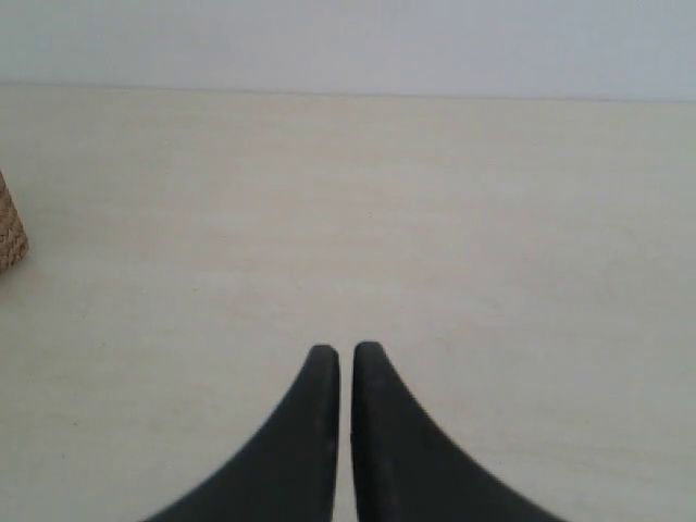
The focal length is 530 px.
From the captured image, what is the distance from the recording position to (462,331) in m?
0.354

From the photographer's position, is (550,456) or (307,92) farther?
(307,92)

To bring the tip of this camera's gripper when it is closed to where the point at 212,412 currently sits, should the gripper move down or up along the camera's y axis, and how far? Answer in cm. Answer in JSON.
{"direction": "down", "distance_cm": 6.9}

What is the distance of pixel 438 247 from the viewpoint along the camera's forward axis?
16.69 inches

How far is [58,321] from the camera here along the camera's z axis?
37.3cm

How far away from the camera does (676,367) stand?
327mm

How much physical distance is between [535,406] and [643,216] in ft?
0.742

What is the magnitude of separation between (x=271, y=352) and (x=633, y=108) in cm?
50.5

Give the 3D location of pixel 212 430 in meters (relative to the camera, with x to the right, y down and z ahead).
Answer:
(-0.075, 0.107, 0.302)

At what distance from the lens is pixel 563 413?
303mm

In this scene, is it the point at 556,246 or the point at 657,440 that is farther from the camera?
the point at 556,246

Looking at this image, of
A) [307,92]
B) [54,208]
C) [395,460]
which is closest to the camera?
[395,460]

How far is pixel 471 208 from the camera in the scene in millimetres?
465

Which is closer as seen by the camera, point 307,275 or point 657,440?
point 657,440

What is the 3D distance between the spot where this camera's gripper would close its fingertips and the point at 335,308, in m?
0.255

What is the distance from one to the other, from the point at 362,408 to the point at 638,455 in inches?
10.14

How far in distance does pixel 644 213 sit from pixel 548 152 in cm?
11.7

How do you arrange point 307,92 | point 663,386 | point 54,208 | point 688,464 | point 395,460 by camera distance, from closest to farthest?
point 395,460 → point 688,464 → point 663,386 → point 54,208 → point 307,92

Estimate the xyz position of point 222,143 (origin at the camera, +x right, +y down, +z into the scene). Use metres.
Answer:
(-0.133, -0.102, 0.577)

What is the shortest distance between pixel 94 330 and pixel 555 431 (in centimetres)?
29.6

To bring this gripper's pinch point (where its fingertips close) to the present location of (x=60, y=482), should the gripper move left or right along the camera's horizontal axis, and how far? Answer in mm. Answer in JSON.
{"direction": "left", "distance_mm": 147}

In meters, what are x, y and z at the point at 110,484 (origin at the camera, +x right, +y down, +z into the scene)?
(-0.121, 0.127, 0.279)

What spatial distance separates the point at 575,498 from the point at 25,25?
2.526 feet

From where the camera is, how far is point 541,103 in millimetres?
626

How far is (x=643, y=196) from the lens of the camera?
18.48 inches

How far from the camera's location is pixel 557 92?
62.7 cm

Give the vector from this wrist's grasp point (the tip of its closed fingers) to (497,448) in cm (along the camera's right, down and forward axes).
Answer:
(8.1, 8.0, 16.8)
